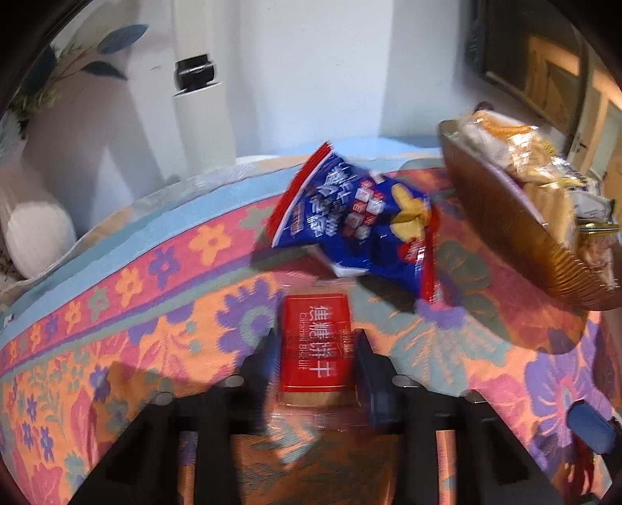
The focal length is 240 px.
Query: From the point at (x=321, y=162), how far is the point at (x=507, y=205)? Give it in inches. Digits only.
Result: 5.0
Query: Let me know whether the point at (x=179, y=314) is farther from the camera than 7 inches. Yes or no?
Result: No.
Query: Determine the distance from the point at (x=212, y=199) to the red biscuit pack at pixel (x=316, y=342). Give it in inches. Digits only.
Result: 5.0
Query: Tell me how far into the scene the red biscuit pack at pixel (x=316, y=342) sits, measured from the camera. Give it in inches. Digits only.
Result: 4.4
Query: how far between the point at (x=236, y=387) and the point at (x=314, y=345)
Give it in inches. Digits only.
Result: 1.8
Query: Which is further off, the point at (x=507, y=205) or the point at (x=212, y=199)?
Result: point at (x=212, y=199)
